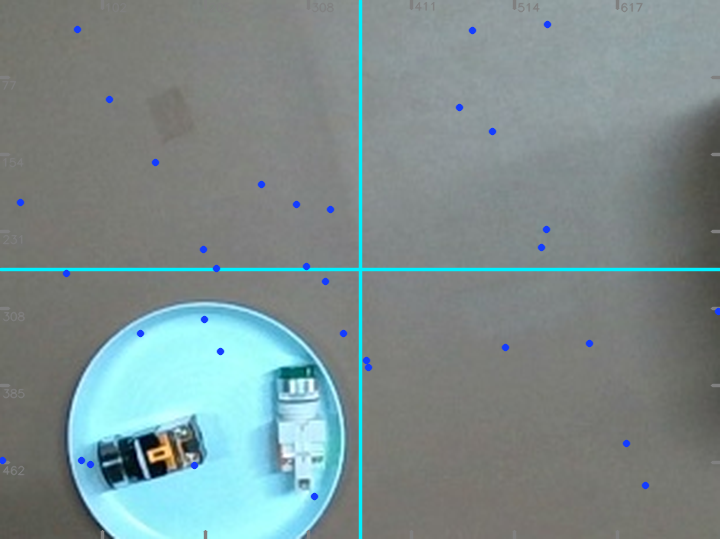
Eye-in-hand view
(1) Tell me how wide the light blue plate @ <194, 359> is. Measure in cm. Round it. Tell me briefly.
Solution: Looks like 19 cm.
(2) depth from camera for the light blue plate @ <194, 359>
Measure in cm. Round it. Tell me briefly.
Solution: The camera is 61 cm from the light blue plate @ <194, 359>.
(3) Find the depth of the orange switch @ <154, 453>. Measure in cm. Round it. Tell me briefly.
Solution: That's 60 cm.
